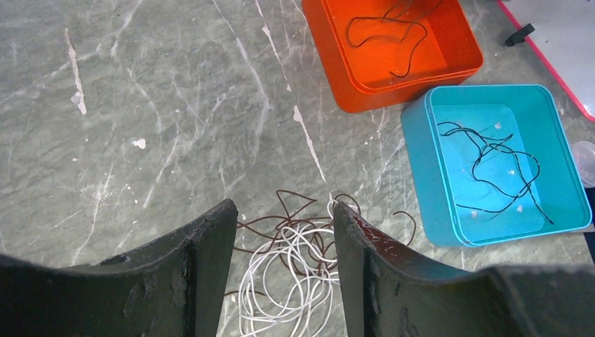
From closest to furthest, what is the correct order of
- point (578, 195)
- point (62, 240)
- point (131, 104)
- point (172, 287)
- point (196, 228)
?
point (172, 287)
point (196, 228)
point (62, 240)
point (131, 104)
point (578, 195)

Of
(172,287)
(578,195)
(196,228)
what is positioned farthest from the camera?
(578,195)

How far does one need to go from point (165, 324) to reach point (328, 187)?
0.960ft

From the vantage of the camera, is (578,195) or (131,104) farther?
(578,195)

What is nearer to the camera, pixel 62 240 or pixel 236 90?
pixel 62 240

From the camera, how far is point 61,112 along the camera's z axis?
12.34 inches

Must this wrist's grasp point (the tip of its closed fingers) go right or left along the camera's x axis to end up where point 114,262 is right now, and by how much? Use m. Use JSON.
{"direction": "left", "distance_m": 0.039}

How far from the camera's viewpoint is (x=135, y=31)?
13.79 inches

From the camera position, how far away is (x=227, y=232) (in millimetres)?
128

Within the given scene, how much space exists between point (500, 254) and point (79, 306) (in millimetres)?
451

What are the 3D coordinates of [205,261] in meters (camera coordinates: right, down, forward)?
(-0.030, 0.030, 0.098)

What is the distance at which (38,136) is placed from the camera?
30.4 centimetres

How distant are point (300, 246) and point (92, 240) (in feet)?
0.682

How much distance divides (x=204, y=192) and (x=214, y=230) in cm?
22.7

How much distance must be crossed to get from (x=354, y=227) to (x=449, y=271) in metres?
0.042

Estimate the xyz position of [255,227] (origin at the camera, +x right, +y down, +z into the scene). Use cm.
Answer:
(-4.5, 6.2, 32.6)

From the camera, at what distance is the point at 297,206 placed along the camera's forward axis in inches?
13.44

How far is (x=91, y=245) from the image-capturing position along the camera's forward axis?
291 mm

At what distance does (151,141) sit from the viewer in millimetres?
325

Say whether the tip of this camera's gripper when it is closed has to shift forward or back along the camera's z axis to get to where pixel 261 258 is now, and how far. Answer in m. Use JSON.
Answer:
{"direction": "forward", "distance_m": 0.168}

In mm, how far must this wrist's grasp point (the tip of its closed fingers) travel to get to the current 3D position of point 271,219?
187

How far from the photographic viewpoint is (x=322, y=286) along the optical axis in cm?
32.5

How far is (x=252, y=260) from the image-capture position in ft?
1.041

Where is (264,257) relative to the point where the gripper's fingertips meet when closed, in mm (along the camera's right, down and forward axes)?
(-28, 74, 171)

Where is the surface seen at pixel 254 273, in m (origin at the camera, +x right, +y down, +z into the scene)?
(-0.044, 0.107, 0.315)

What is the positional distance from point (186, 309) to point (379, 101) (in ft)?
1.101

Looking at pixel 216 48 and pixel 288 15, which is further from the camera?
pixel 288 15
